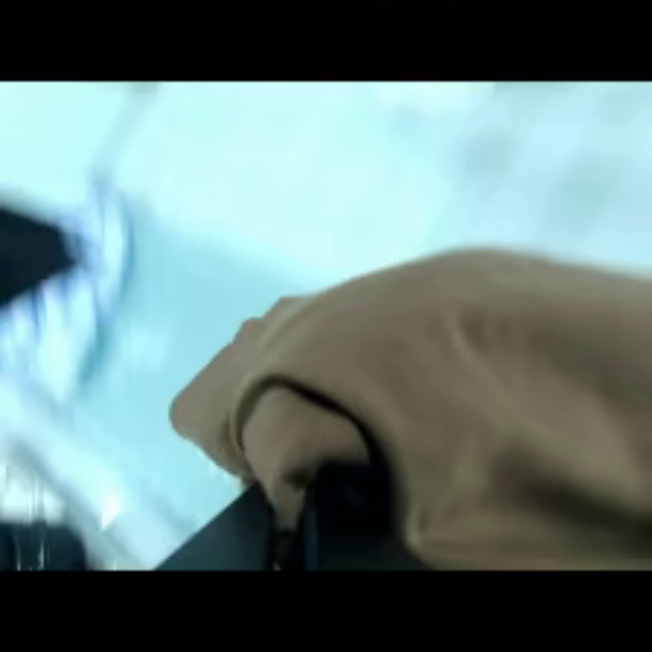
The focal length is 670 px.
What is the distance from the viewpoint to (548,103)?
488 millimetres
